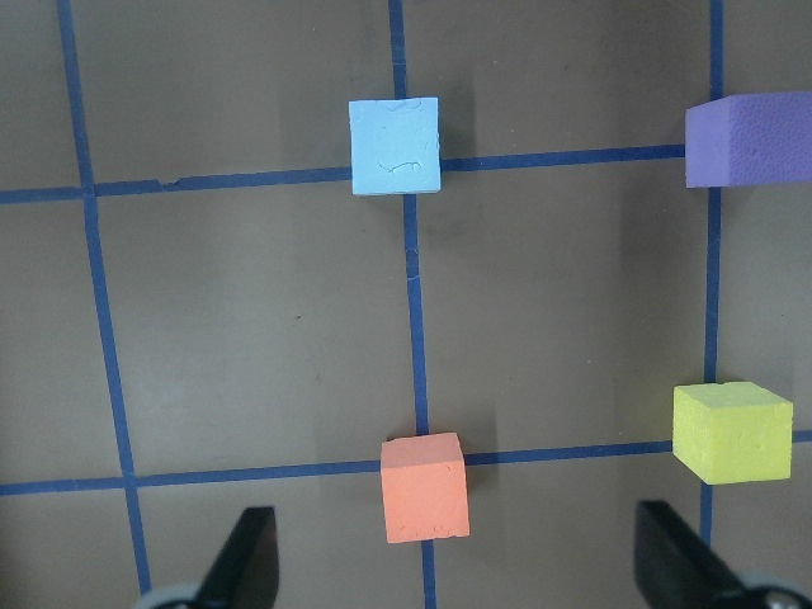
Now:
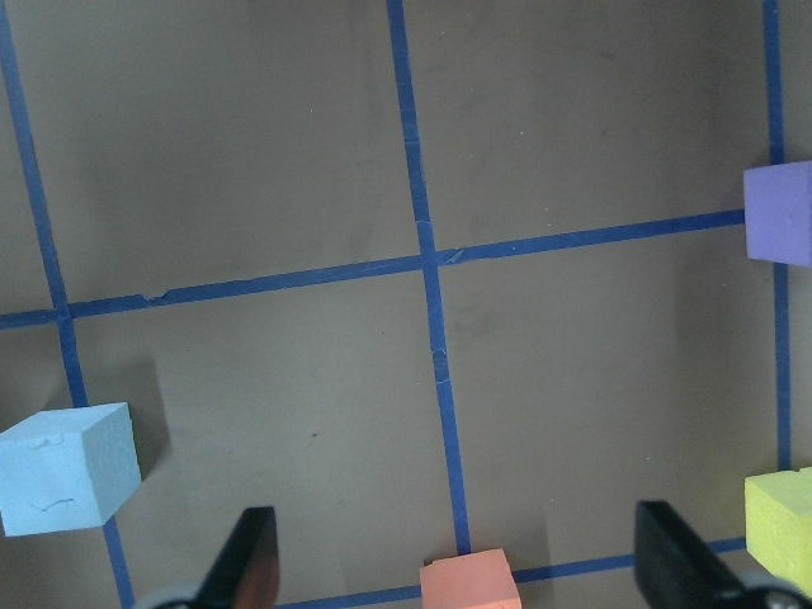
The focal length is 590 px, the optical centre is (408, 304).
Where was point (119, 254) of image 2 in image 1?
[141, 143]
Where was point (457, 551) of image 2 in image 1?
[416, 431]
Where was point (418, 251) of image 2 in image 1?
hidden
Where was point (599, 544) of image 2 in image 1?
[541, 436]
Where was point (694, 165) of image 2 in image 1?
[643, 102]
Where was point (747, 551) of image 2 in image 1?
[673, 453]
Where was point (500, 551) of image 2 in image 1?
[454, 434]
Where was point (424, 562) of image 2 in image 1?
[386, 439]
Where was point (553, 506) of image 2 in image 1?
[503, 398]
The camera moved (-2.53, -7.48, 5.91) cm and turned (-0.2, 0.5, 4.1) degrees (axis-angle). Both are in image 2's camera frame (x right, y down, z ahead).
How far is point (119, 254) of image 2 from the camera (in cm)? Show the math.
In image 1: (141, 143)
Lens distortion: small
With the camera's turn undone = (141, 143) rotated by (0.2, -0.5, -4.1) degrees = (124, 160)
Shift in y = 160 - 254 = -94 px
Pixels from centre = 160 - 304 = -144 px
Depth = (focal length * move down - pixels from centre * move ahead) / shift = (590 * (-7.48) - (-144) * 5.91) / (-94) = (-4413.2 - (-851.04)) / (-94) = -3562.16 / (-94) = 37.9 cm
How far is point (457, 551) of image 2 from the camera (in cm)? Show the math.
In image 1: (416, 431)
Lens distortion: small
With the camera's turn undone = (416, 431) rotated by (0.2, -0.5, -4.1) degrees = (420, 428)
Shift in y = 428 - 551 = -123 px
Pixels from centre = 428 - 304 = 124 px
Depth = (focal length * move down - pixels from centre * move ahead) / shift = (590 * (-7.48) - 124 * 5.91) / (-123) = (-4413.2 - 732.84) / (-123) = -5146.04 / (-123) = 41.8 cm
